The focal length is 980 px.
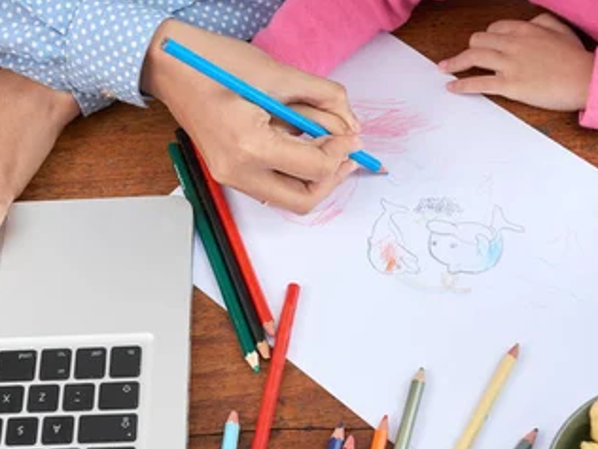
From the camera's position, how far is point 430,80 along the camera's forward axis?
727 millimetres

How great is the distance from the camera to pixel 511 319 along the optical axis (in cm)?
61

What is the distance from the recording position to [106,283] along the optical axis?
0.63m

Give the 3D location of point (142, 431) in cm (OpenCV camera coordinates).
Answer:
(-9, 12, 57)

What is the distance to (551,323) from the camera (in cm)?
61

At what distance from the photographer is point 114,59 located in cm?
70

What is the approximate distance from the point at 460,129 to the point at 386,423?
234 millimetres

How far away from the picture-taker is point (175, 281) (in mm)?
635

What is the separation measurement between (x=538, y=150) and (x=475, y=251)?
0.10m

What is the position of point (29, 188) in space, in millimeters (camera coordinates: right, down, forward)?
(-189, -25, 691)

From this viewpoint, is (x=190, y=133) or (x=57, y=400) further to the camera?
(x=190, y=133)

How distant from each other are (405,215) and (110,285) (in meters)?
0.20

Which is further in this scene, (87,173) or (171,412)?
(87,173)

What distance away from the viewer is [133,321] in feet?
2.03

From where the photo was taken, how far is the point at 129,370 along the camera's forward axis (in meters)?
0.59

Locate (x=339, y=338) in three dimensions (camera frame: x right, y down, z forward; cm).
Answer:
(3, 7, 61)

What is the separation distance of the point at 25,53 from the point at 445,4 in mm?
323

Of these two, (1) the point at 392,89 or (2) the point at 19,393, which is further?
(1) the point at 392,89

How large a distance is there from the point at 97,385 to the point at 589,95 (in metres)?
0.39

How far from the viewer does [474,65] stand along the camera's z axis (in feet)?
2.36

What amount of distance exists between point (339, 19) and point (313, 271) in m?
0.21
